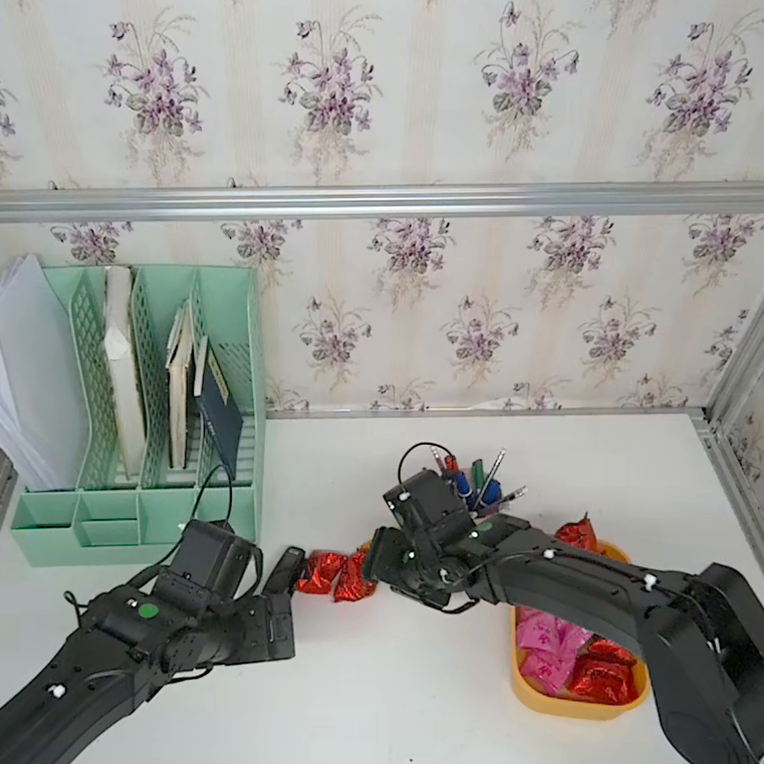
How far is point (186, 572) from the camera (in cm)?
62.6
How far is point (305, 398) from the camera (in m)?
1.252
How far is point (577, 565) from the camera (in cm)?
61.2
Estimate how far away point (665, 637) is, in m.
0.502
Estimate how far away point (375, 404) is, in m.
1.268
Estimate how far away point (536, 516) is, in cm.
110.2
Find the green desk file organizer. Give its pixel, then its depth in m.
(168, 369), 0.999 m
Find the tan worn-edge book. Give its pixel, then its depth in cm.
(178, 361), 100.4 cm
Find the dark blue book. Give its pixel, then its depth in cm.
(217, 403), 112.7 cm
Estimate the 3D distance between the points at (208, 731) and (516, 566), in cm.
73.3
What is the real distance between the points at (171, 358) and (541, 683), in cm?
64.7
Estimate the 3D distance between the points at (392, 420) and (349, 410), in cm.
7.8
